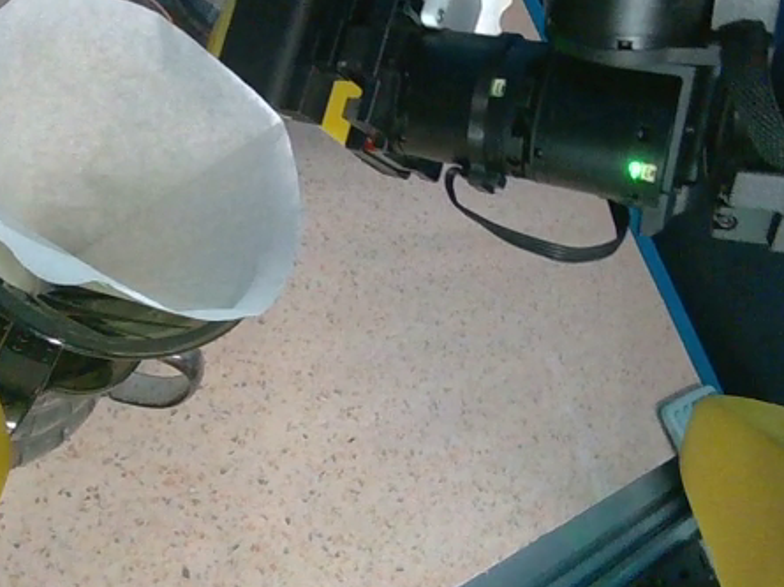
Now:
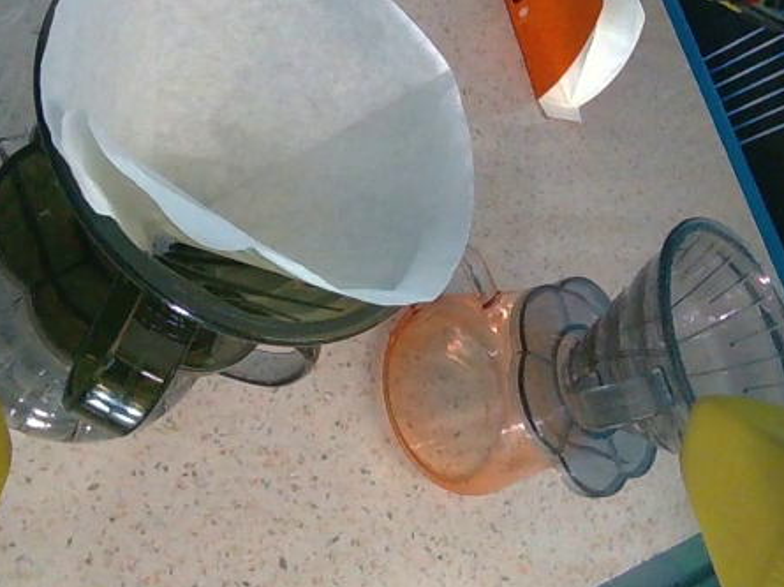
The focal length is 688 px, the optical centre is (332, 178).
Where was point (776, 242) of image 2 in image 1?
[648, 244]
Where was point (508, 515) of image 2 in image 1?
[401, 511]
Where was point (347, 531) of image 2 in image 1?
[247, 538]
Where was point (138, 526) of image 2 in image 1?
[43, 549]
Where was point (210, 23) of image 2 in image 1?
[73, 93]
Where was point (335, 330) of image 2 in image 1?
[182, 344]
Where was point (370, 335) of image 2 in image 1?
[264, 356]
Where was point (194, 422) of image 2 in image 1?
[96, 448]
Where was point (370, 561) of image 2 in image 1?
[270, 564]
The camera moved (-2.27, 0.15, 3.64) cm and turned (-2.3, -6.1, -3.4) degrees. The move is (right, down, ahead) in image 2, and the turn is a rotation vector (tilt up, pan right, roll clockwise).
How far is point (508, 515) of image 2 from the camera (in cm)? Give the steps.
Same point in image 1: (401, 511)
Lens distortion: small
With the camera's turn undone = (401, 511) rotated by (2.3, 6.1, 3.4) degrees = (455, 488)
Shift in x = 455 - 508 = -53 px
Pixels from centre = 455 - 332 = 123 px
Depth = (focal length * move right - pixels from centre * move ahead) / shift = (688 * (-2.27) - 123 * 3.64) / (-53) = (-1561.76 - 447.72) / (-53) = -2009.48 / (-53) = 37.9 cm
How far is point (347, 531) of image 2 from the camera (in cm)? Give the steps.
Same point in image 1: (247, 538)
Lens distortion: small
With the camera's turn undone = (247, 538) rotated by (2.3, 6.1, 3.4) degrees = (302, 497)
Shift in x = 302 - 347 = -45 px
Pixels from centre = 302 - 332 = -30 px
Depth = (focal length * move right - pixels from centre * move ahead) / shift = (688 * (-2.27) - (-30) * 3.64) / (-45) = (-1561.76 - (-109.2)) / (-45) = -1452.56 / (-45) = 32.3 cm
